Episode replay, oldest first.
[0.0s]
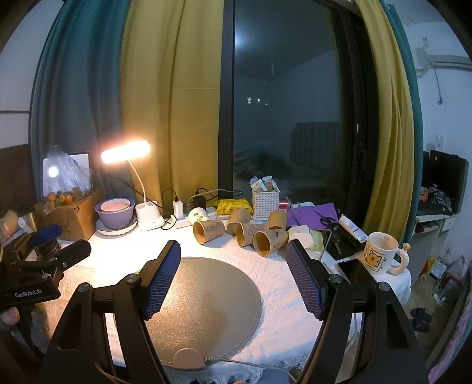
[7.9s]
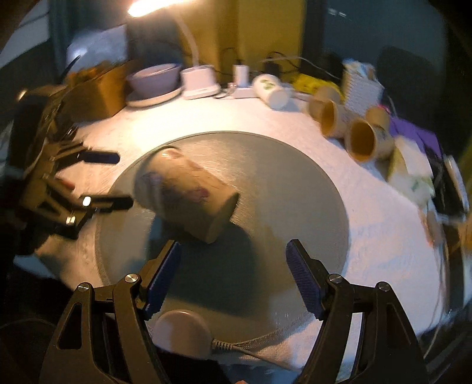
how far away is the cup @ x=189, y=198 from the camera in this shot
~13.9cm
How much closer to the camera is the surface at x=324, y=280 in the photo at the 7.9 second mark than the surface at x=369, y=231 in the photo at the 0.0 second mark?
81.4cm
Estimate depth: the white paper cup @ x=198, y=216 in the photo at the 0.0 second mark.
~60.4cm
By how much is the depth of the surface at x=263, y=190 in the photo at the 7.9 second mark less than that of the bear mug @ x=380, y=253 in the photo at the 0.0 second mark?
9.2cm
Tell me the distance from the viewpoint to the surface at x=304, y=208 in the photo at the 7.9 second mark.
~20.1cm
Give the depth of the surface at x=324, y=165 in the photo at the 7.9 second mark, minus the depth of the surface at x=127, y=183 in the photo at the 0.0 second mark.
-36.0cm
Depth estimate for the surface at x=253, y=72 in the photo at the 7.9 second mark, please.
~41.1cm
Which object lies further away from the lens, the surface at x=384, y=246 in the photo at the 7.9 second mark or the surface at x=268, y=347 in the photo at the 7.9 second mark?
The surface at x=384, y=246 in the photo at the 7.9 second mark
